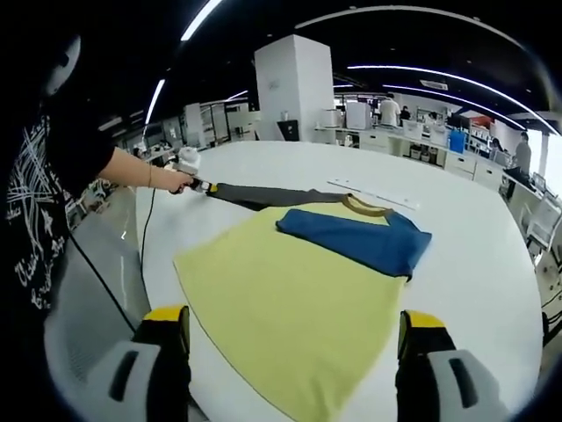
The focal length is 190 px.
> Determine whether the spot at (219, 137) is located at a distance greater than 250 cm from the camera. Answer yes or no.
yes
> Please tell me whether the spot at (440, 308) or the spot at (355, 125) is farther from the camera.
the spot at (355, 125)
> depth of the spot at (268, 129)
304.0 cm
> Which has the larger distance to the camera, the spot at (331, 318) or the spot at (313, 230)?
the spot at (313, 230)
> does the camera sit more than 10 cm from the spot at (199, 331)
Answer yes or no.
yes
> How far is it from the spot at (219, 137) over to the spot at (355, 125)?
495.3 cm
